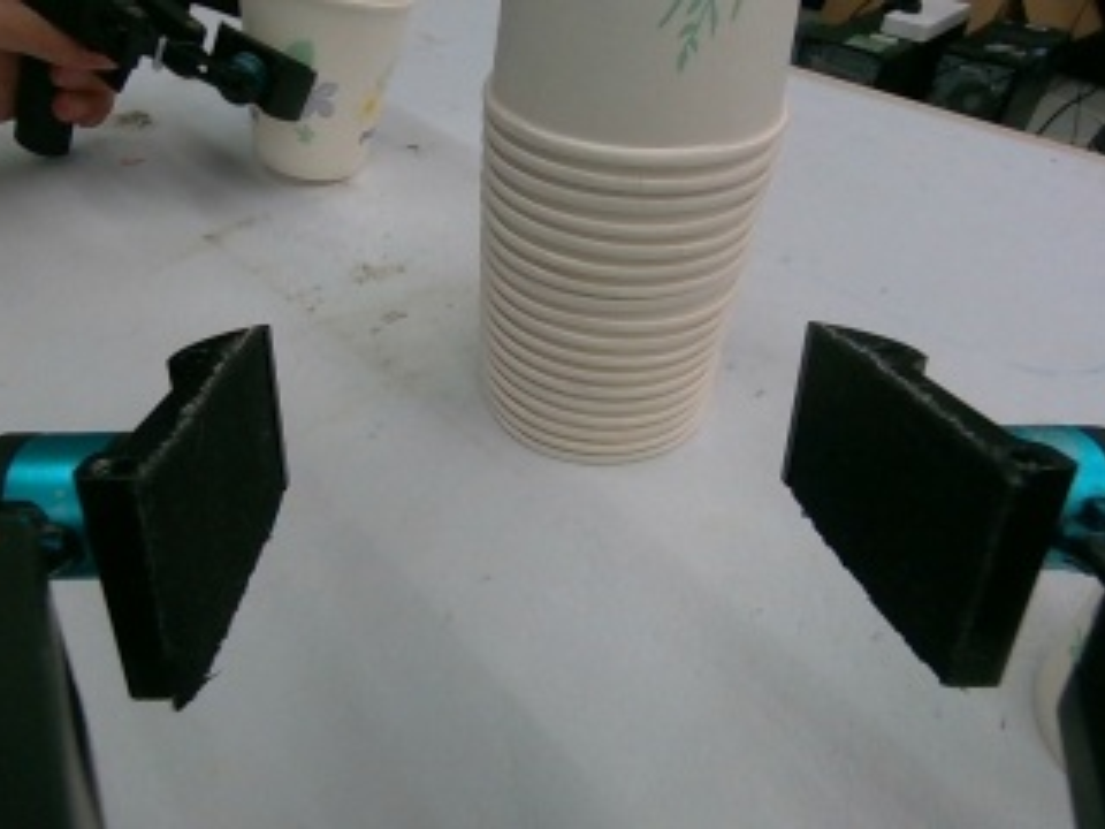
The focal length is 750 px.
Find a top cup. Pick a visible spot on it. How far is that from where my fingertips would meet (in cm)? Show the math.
Where the fingertips would meet: at (535, 457), depth ~ 11.2 cm
Top cup: at (630, 74), depth ~ 14.8 cm
Ahead = object depth - fingertip depth = 14.8 - 11.2 = 3.6 cm
Right of the fingertips ~ 2.2 cm
Down from the fingertips ~ -7.4 cm
Total distance = sqrt(ahead**2 + right**2 + down**2) = sqrt(3.6**2 + 2.2**2 + (-7.4)**2) = 8.5 cm
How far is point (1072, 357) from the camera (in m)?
0.26
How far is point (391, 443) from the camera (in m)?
0.22
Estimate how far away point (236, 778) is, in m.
0.15
